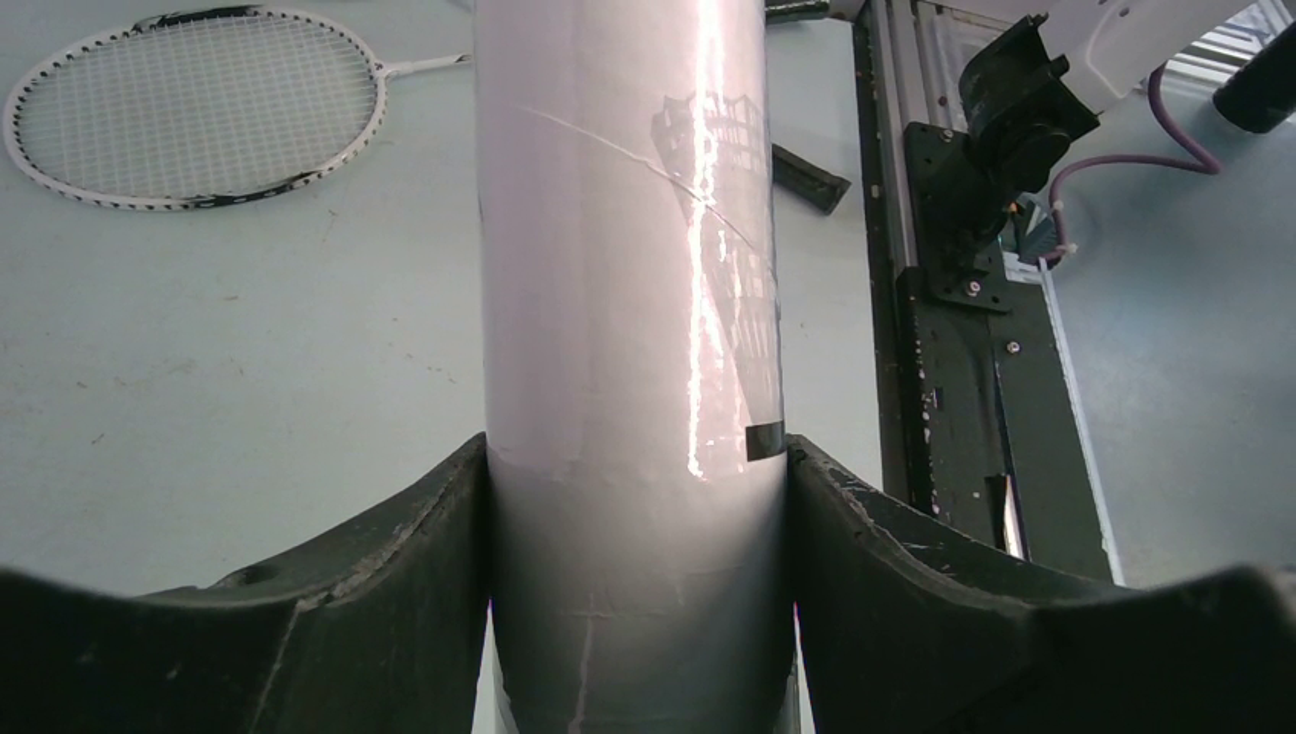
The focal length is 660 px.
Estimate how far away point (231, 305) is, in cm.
40.8
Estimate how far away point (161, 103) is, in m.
0.469
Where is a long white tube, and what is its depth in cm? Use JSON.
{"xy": [622, 141], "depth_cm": 10.9}
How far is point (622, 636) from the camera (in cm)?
10.6
